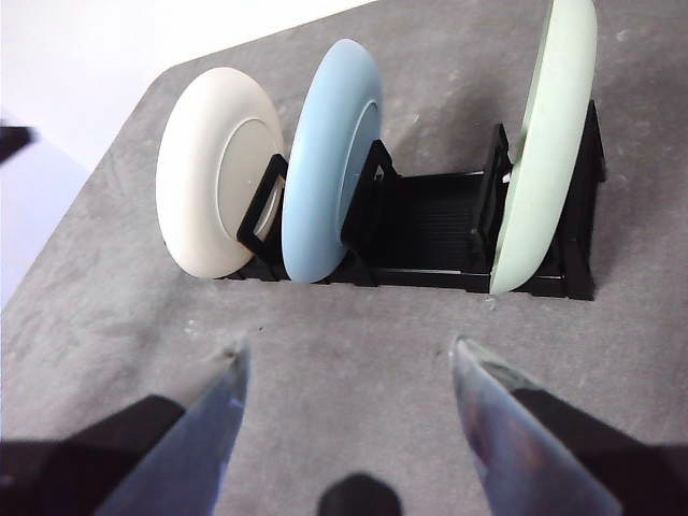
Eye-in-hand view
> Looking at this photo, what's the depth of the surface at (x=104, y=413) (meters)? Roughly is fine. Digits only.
0.53
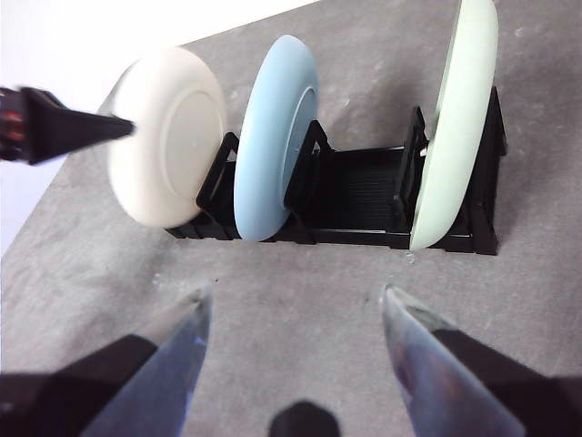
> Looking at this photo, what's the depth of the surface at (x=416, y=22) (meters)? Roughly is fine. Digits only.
0.55
